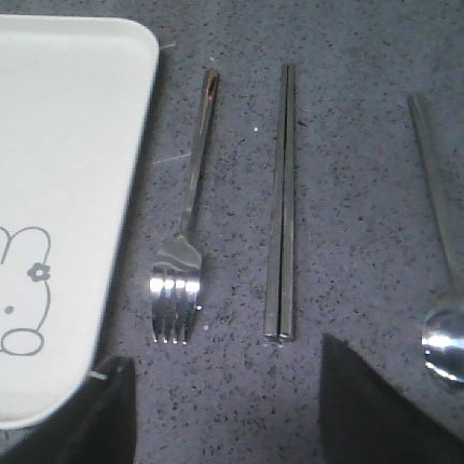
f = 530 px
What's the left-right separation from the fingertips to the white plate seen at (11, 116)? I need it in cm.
left 13.3 centimeters
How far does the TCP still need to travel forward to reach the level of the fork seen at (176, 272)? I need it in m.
0.148 meters
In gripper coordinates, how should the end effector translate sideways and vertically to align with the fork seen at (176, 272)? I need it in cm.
left 2.6 centimeters, then down 3.5 centimeters
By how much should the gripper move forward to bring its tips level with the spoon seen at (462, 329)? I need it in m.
0.122 meters
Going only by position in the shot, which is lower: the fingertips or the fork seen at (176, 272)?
the fingertips
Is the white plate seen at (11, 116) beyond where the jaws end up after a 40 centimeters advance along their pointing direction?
no
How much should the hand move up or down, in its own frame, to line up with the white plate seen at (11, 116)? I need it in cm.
up 3.1 centimeters
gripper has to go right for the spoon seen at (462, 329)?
yes
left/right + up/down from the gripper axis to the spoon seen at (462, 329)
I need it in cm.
right 10.8 centimeters, then down 5.2 centimeters
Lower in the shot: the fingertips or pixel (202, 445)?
pixel (202, 445)
